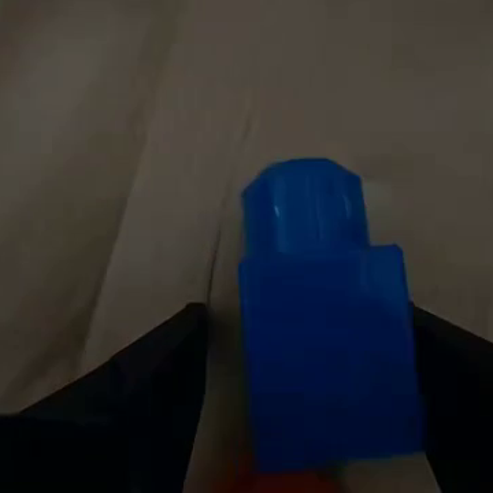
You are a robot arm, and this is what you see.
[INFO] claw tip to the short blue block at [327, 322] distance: 3.0 centimeters
